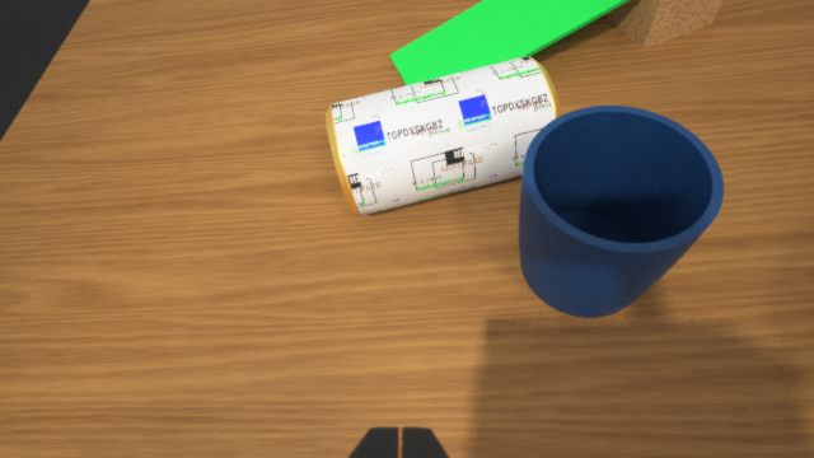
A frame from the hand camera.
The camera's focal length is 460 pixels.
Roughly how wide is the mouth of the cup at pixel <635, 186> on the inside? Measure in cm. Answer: 6.8 centimeters
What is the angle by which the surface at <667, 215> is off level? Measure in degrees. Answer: 86°
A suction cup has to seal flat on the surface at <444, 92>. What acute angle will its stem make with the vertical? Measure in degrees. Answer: 1°
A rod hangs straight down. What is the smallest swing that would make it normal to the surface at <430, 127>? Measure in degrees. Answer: 32°
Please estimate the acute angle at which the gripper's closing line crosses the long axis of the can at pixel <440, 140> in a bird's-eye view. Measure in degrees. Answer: 13°
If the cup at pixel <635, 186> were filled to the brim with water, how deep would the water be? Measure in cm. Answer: 7.3 centimeters
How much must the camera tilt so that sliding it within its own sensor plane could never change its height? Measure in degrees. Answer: 33°
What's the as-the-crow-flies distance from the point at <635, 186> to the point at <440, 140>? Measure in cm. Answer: 10.1 centimeters
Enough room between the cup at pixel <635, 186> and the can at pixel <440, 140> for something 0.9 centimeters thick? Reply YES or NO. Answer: YES
